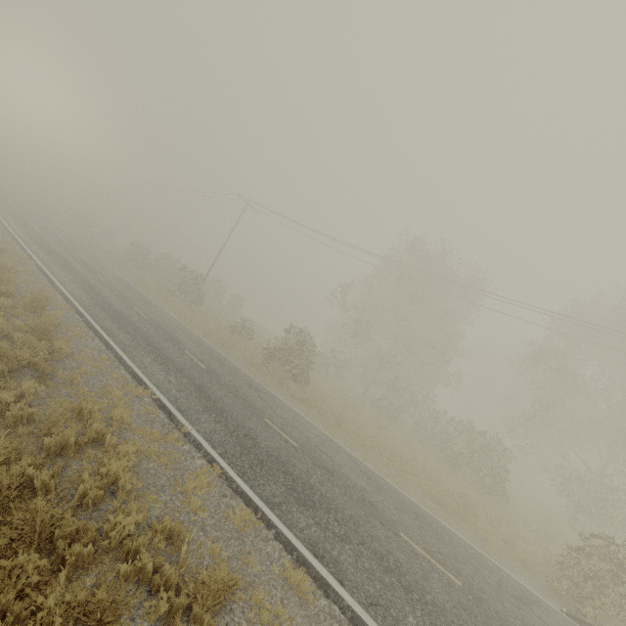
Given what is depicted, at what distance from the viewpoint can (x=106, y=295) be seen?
17.8 meters

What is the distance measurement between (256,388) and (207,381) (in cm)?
318

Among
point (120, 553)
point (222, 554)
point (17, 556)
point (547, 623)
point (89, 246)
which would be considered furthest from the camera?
point (89, 246)

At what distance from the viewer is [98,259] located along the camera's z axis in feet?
94.7

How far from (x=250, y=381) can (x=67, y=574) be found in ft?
39.2

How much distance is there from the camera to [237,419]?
1091 cm

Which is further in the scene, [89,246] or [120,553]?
[89,246]

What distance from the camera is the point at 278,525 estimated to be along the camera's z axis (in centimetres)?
697

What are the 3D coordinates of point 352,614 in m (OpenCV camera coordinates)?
(0.73, 5.56, 5.77)

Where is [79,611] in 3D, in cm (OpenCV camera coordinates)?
(-298, 382, 400)

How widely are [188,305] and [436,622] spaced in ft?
95.3

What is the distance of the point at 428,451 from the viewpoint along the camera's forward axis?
2133cm

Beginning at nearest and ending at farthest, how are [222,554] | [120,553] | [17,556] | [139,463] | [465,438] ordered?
[17,556]
[120,553]
[222,554]
[139,463]
[465,438]

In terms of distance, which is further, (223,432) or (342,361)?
(342,361)

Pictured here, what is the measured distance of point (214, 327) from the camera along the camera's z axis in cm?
2644

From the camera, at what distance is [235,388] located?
45.1 ft

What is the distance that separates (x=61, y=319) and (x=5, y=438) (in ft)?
27.3

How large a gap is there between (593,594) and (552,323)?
2164 cm

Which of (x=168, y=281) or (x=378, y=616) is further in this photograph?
(x=168, y=281)

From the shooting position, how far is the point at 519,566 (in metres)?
11.6

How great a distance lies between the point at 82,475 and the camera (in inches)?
219

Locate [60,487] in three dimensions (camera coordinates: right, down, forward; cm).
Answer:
(-439, 303, 543)
